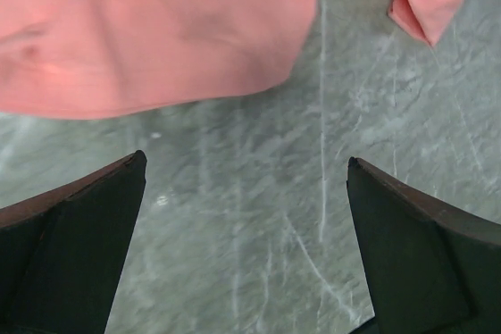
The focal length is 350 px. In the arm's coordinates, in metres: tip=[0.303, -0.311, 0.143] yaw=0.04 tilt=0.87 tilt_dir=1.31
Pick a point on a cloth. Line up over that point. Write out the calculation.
Cloth: at (116, 10)
Going straight down, the gripper lands at: (199, 133)
Error right in the image ≈ -0.057 m
Error up in the image ≈ 0.089 m
Image right, in the arm's axes = (cos(yaw), sin(yaw)) = (cos(0.04), sin(0.04)) = (0.999, 0.040)
Image up, in the arm's axes = (-sin(yaw), cos(yaw)) = (-0.040, 0.999)
Move = error right * image right + error up * image up = -0.057 * (0.999, 0.040) + 0.089 * (-0.040, 0.999) = (-0.061, 0.087) m
Target = tip + move = (0.303, -0.311) + (-0.061, 0.087) = (0.242, -0.224) m
Length of the move = sqrt((-0.061)^2 + 0.087^2) = 0.106 m
Lined up already (within 0.02 m)? 0.106 >= 0.02, so no
